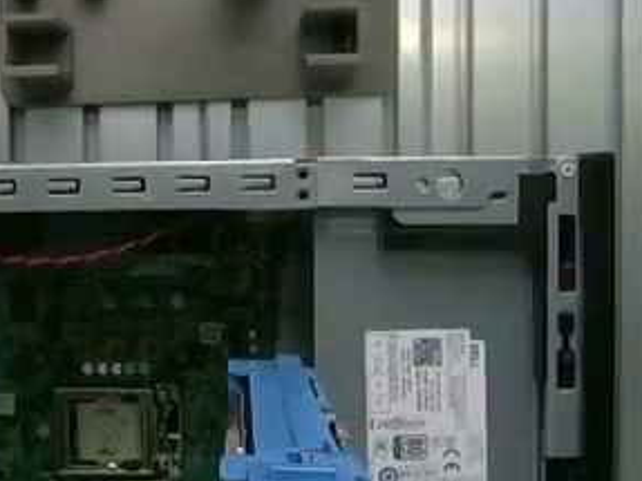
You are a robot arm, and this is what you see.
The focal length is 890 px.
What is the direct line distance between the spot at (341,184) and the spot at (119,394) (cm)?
20.7 cm
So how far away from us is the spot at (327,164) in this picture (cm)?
30.1 cm
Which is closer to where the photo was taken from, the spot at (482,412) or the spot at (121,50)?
The spot at (482,412)
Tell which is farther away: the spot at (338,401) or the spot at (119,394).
The spot at (119,394)
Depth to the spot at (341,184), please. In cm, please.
30.1 cm
